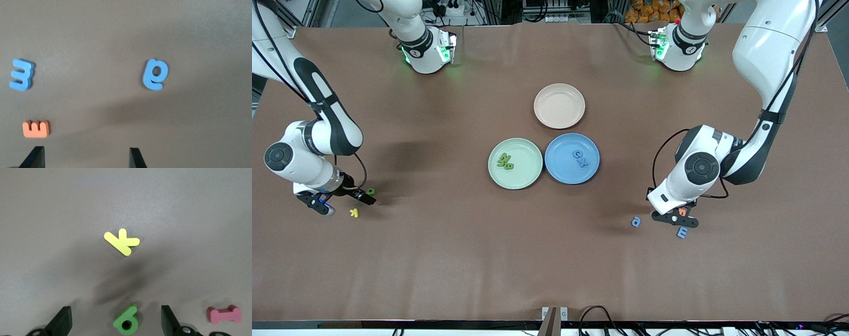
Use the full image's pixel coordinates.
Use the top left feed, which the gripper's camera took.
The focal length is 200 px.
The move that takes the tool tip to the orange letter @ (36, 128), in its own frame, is three inches left, zero inches up and three inches forward.
